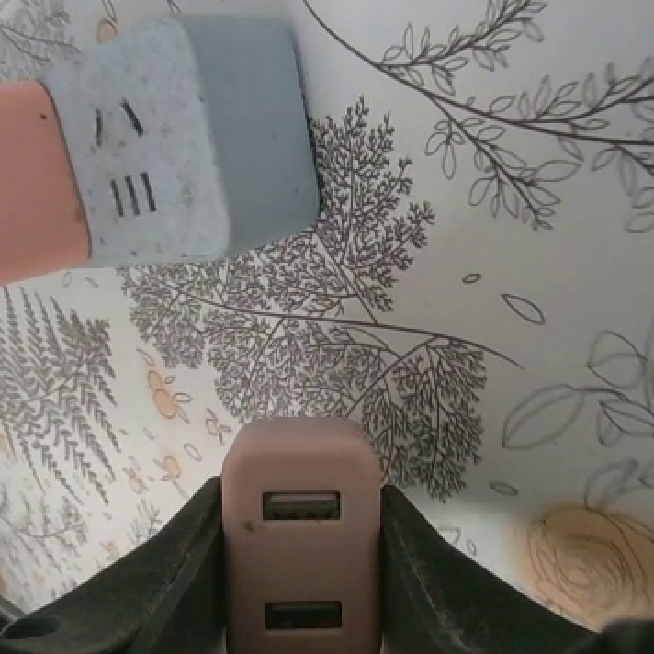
> Which way should a virtual pan shift the view, left or right, so that the grey power strip at pixel <204, 135> drifts toward the edge?
right
> Pushing a blind up over this picture from the bottom, which disappears first: the dusty-pink USB plug at pixel <300, 572> or the grey power strip at pixel <204, 135>?
the dusty-pink USB plug
